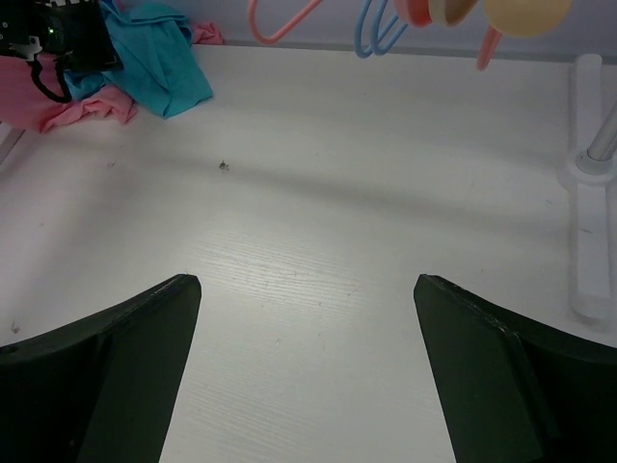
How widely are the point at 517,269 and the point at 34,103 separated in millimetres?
778

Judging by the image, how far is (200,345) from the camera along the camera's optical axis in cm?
44.9

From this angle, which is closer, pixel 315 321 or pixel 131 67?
pixel 315 321

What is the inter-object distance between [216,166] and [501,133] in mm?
404

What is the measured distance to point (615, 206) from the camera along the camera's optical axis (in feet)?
1.413

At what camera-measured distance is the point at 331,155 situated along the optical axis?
0.540m

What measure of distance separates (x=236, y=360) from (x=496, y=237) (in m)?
0.335

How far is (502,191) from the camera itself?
0.468 m

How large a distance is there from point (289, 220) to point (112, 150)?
1.127 feet

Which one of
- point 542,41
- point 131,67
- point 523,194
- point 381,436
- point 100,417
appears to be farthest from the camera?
point 131,67

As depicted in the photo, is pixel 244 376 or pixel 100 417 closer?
pixel 100 417

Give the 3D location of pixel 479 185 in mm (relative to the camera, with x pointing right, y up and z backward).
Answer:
(221, 56, -478)

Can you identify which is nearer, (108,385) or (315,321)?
(108,385)

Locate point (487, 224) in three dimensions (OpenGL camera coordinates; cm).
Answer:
(21.9, 0.7, -45.3)

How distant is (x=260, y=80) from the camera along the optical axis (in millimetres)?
638

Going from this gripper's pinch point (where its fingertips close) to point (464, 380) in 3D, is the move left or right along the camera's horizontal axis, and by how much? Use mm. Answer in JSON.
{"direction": "right", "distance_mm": 44}

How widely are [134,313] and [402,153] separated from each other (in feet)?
1.555

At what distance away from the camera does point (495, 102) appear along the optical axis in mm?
530

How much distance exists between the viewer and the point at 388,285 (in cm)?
44.2

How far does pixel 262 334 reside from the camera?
17.41 inches

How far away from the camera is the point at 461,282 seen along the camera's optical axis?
0.428 metres

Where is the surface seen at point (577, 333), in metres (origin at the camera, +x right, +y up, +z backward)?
(0.279, -0.105, -0.384)

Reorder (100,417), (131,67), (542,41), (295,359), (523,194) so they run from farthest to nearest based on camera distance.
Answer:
(131,67)
(542,41)
(523,194)
(295,359)
(100,417)

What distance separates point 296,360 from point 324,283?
94mm

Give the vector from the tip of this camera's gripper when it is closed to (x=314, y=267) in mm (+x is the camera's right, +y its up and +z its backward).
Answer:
(12, -25, -319)

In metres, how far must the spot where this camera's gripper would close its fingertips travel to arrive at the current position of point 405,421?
0.302

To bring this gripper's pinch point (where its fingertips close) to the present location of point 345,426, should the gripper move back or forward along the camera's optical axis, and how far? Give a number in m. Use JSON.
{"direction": "forward", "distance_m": 0.235}
